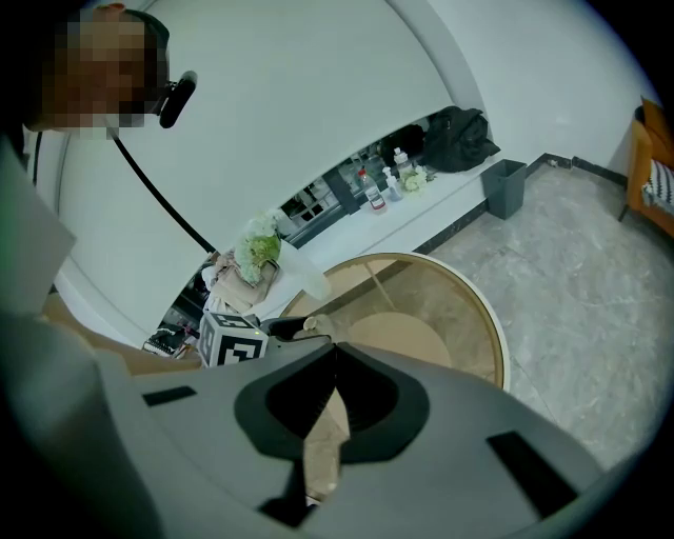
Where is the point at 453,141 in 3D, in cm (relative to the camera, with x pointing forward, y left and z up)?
(51.3, -53.5, 57.3)

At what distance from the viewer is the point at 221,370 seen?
5.8 centimetres

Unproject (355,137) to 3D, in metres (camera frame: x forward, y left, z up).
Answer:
(0.648, -0.093, 0.634)

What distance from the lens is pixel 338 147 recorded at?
66.9 cm

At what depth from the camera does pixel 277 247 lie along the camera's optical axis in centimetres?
34.2

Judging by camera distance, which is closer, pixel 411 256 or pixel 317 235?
pixel 411 256

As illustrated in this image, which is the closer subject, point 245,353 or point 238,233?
point 245,353

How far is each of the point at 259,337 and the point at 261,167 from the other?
2.608ft

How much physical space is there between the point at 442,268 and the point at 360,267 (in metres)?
0.26

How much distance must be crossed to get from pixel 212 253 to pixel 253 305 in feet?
1.41

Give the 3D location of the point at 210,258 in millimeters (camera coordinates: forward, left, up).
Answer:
(868, 814, 54)

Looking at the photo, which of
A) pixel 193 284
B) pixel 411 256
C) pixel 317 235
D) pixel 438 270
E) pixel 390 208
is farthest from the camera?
pixel 193 284

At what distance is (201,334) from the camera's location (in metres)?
0.18

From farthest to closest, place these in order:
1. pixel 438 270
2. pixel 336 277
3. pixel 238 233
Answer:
pixel 238 233 > pixel 336 277 > pixel 438 270

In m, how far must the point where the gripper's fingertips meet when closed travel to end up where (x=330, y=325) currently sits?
0.21

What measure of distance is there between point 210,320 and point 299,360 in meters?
0.17

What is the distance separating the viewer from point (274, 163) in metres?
0.66

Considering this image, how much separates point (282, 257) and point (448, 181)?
845 mm

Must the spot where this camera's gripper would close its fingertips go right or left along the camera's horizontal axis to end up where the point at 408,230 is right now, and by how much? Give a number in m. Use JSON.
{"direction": "right", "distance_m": 0.378}

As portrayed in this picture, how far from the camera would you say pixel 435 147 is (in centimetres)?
61.7

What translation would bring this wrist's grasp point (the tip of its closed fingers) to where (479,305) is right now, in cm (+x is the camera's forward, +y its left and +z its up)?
(11.3, -26.0, -1.6)

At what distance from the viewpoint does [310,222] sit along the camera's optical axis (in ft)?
3.64

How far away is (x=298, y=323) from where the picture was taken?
32.2 centimetres

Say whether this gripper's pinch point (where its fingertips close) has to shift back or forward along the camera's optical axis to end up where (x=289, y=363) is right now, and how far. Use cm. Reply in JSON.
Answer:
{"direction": "back", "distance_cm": 3.1}

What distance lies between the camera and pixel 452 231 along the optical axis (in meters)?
0.82

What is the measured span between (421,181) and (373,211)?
11.30 inches

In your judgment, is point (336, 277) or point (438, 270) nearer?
point (438, 270)
